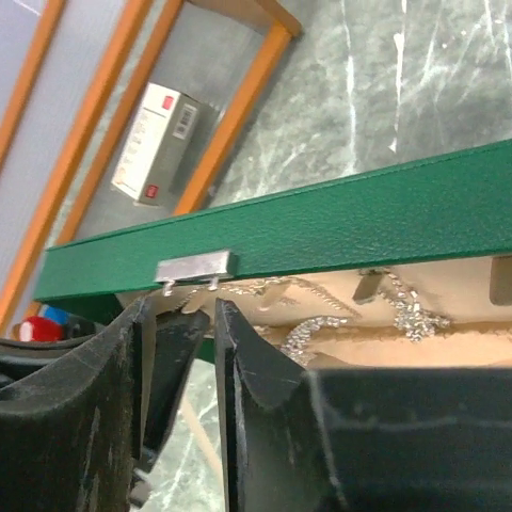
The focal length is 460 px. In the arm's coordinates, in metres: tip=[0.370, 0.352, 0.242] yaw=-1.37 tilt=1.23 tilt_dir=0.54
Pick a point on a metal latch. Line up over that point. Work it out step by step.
Metal latch: at (208, 267)
Spot straight below the gripper: (351, 329)
Offset right in the picture ≈ 0.006 m (as if seen from straight overhead; perspective puts the point's pixel left of the landing spot)
Offset up in the picture ≈ 0.015 m
Picture right, in the arm's axes = (cos(yaw), sin(yaw)) = (cos(-1.37), sin(-1.37)) = (0.199, -0.980)
Picture up, in the arm's axes = (-sin(yaw), cos(yaw)) = (0.980, 0.199)
Move = offset right × picture right + offset up × picture up = 0.006 × (0.199, -0.980) + 0.015 × (0.980, 0.199) = (0.016, -0.003) m
Target = tip + move = (0.370, 0.352) + (0.016, -0.003) = (0.386, 0.349) m
Distance to move = √(0.016² + (-0.003)²) = 0.016 m
Lined up already (within 0.02 m)? 0.016 < 0.02, so yes
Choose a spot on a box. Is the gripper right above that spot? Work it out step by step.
Box: at (164, 122)
Spot straight below the gripper: (351, 329)
Offset right in the picture ≈ -0.196 m
Offset up in the picture ≈ 0.206 m
Picture right, in the arm's axes = (cos(yaw), sin(yaw)) = (cos(-1.37), sin(-1.37)) = (0.199, -0.980)
Picture up, in the arm's axes = (-sin(yaw), cos(yaw)) = (0.980, 0.199)
Move = offset right × picture right + offset up × picture up = -0.196 × (0.199, -0.980) + 0.206 × (0.980, 0.199) = (0.163, 0.233) m
Target = tip + move = (0.370, 0.352) + (0.163, 0.233) = (0.533, 0.585) m
Distance to move = √(0.163² + 0.233²) = 0.284 m
Lined up (within 0.02 m)? 0.284 ≥ 0.02, so no
